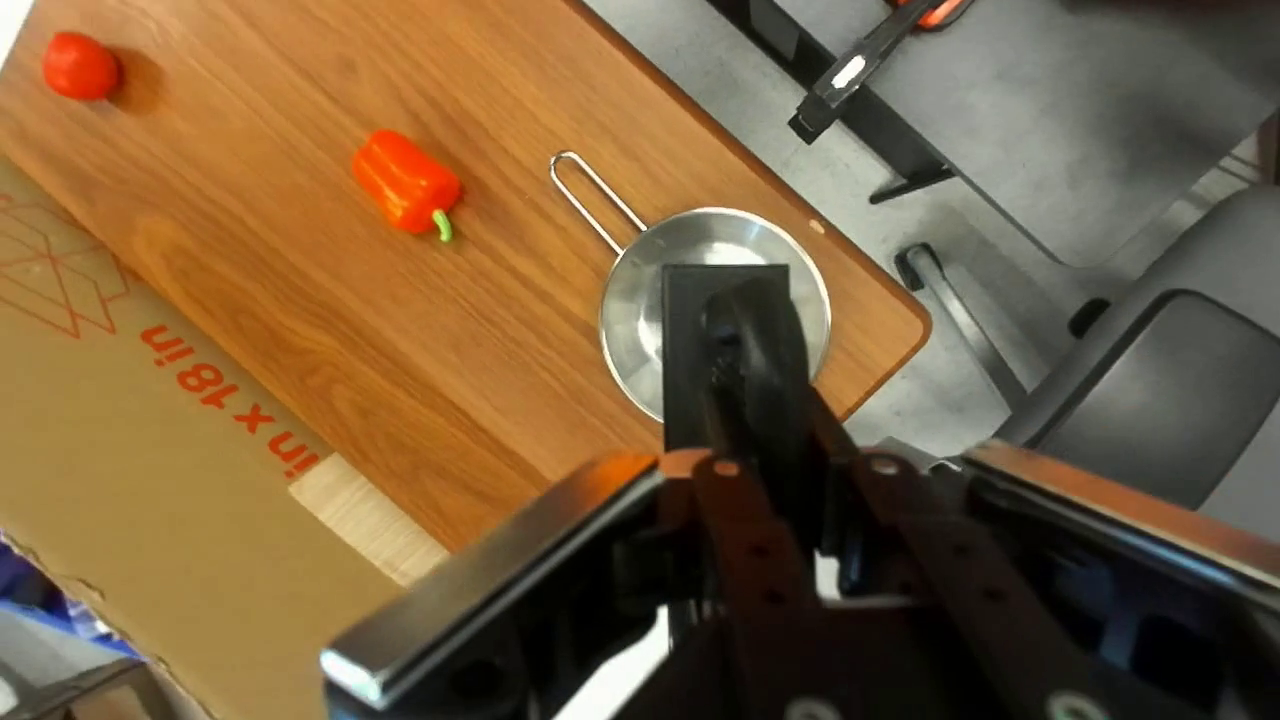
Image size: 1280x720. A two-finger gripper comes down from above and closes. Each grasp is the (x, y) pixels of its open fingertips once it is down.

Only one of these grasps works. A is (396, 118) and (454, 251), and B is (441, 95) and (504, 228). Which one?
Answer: A

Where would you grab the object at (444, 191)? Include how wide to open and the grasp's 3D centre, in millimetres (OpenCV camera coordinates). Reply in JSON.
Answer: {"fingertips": [[392, 238], [451, 133]], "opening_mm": 79, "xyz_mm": [-138, -110, 465]}

